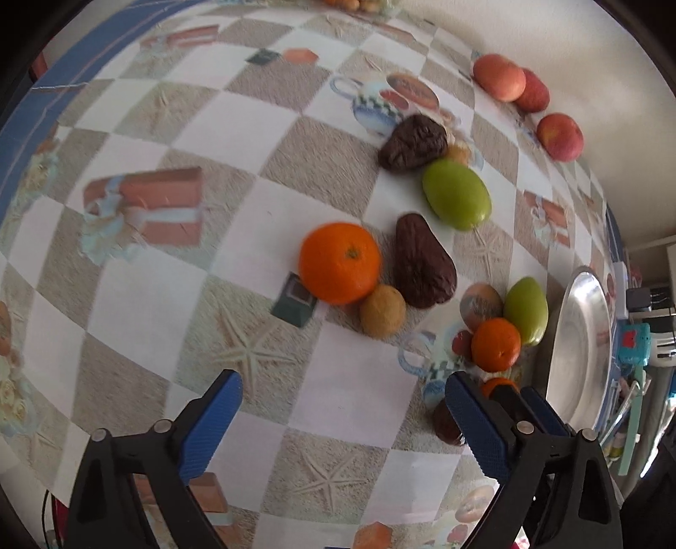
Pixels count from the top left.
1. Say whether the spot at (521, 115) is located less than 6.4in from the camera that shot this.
no
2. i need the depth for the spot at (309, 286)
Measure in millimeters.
117mm
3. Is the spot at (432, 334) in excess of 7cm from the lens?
yes
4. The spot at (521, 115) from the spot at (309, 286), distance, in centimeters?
40.4cm
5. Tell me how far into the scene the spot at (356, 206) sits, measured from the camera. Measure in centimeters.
14.8cm
